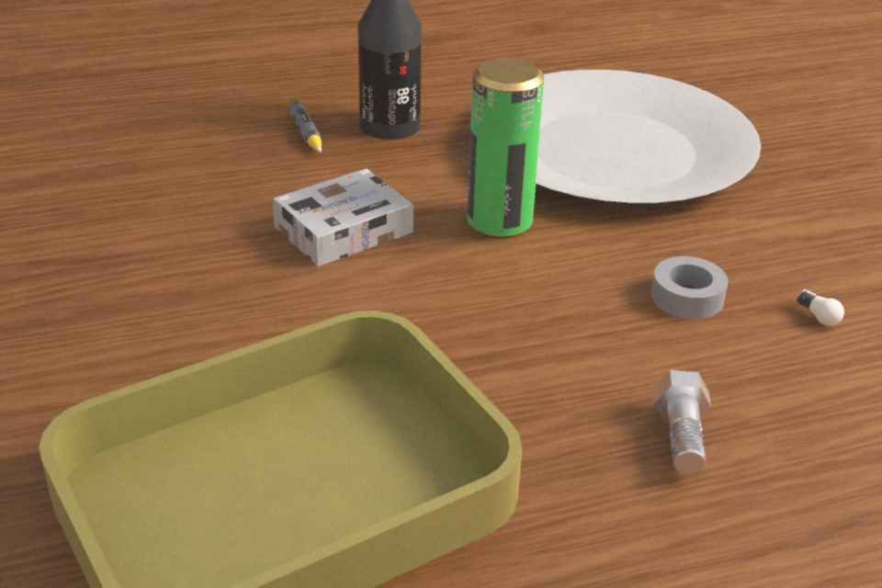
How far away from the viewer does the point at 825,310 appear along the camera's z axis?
0.827 metres

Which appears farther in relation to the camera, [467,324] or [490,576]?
[467,324]

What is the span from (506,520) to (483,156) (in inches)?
12.35

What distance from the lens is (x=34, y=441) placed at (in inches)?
28.36

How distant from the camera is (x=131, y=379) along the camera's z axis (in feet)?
2.528

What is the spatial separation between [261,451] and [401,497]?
9.5 cm

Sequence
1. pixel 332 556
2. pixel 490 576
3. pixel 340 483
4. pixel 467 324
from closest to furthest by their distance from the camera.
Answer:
pixel 332 556 < pixel 490 576 < pixel 340 483 < pixel 467 324

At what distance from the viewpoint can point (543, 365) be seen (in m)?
0.793

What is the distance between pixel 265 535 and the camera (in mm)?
658

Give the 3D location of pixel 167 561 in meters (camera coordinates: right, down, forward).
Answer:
(-0.151, 0.148, 0.641)

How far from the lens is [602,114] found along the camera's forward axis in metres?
1.094

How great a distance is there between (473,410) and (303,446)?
0.108 meters

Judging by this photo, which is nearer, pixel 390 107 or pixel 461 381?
pixel 461 381

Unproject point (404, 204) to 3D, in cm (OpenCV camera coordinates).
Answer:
(-2.8, -7.0, 90.8)

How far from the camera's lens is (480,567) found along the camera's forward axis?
64.6cm

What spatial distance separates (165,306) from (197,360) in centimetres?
7.0

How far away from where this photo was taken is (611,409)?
2.486 ft

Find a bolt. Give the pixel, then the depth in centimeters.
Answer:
[684, 417], 71.5 centimeters
